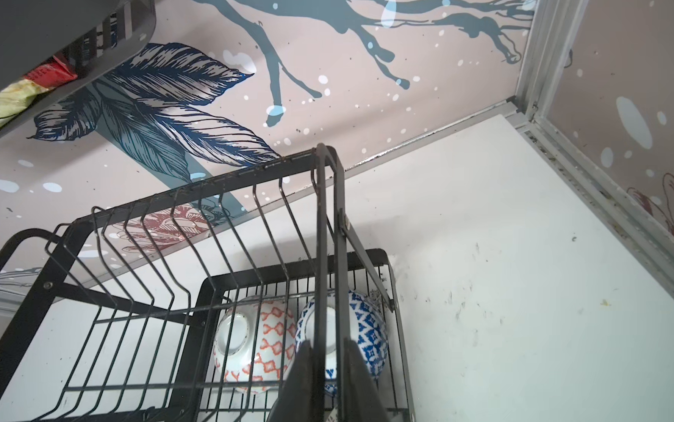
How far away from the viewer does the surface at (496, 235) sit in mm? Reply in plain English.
Around 347 millimetres.

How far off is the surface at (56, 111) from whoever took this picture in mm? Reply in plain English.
Looks like 341 millimetres.

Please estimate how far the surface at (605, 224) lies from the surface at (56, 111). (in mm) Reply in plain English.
Around 729 millimetres.

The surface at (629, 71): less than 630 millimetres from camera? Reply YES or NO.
YES.

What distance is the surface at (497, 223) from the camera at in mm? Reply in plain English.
Somewhere near 355 millimetres.

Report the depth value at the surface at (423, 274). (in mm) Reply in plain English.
354 millimetres, roughly.

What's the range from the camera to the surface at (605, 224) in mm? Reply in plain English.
316 millimetres, roughly.

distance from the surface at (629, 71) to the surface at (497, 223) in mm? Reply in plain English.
Best guess: 212 millimetres.

